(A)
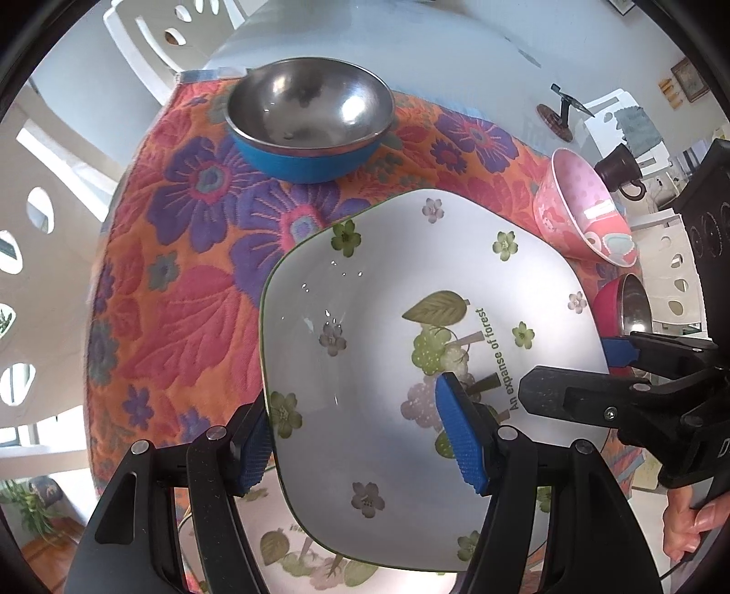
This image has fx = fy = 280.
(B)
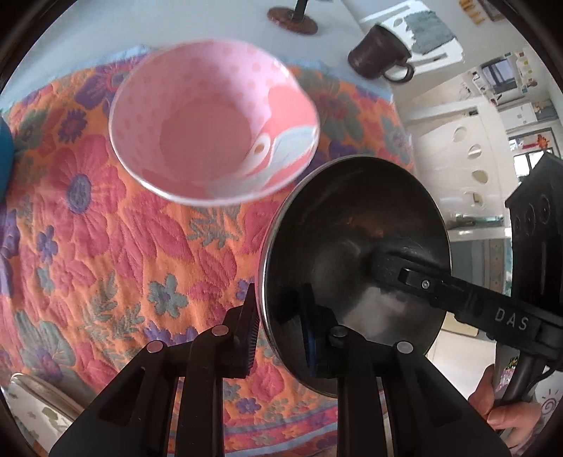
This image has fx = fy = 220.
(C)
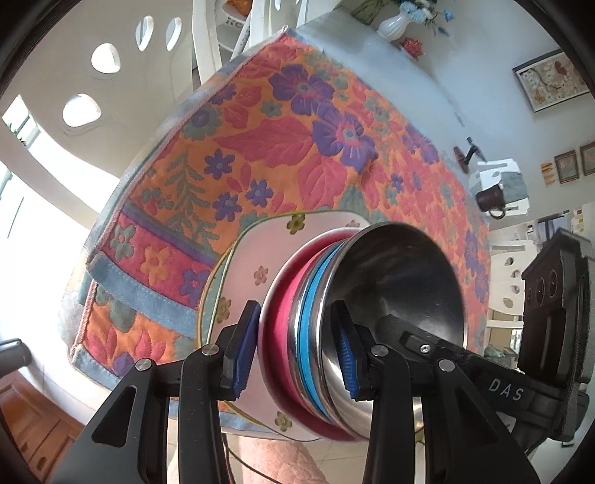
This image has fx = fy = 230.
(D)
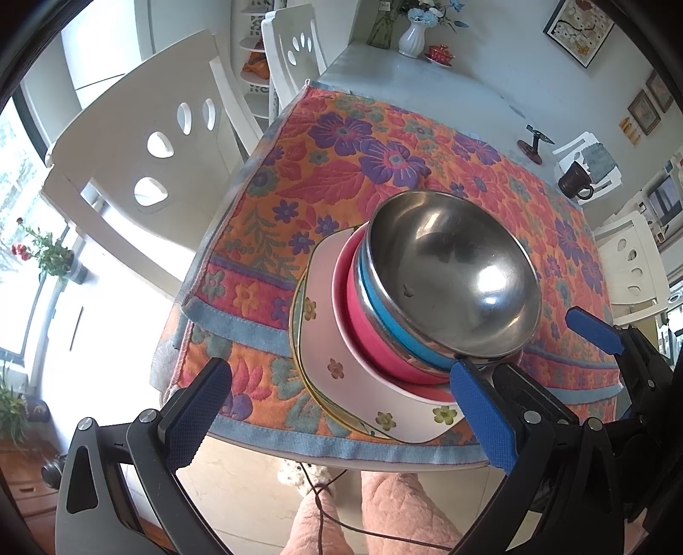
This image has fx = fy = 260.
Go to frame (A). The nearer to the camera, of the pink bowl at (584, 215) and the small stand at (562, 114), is the pink bowl.
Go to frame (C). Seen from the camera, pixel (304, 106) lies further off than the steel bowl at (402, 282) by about 11.1 cm.
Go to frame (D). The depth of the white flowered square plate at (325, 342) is 18.4 cm.
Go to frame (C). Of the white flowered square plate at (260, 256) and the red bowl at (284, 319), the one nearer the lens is the red bowl.
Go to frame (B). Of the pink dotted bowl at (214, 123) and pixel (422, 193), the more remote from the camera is the pink dotted bowl at (214, 123).
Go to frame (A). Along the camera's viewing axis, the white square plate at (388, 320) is 16.9 cm out.
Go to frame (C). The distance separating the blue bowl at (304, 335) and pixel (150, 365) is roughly 6.3 cm.
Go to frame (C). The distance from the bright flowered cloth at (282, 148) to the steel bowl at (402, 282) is 17.6 cm.
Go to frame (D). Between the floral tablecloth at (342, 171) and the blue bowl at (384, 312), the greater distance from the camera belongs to the floral tablecloth.
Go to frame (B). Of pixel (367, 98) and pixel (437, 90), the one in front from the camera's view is pixel (367, 98).
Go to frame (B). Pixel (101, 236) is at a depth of 13.4 cm.
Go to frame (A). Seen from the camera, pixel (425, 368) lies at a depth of 16.4 cm.
